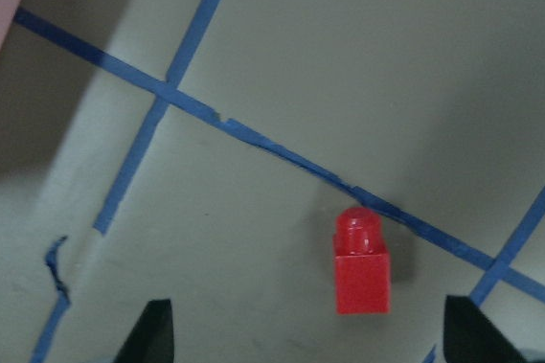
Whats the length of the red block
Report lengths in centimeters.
approx. 6.0 centimeters

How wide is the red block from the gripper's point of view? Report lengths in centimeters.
approx. 3.1 centimeters

